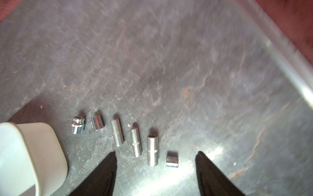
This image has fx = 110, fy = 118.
**Question:** I need to know whether the short socket at (x=172, y=159) is less than 80 millimeters from the hand's fingertips.
**Answer:** No.

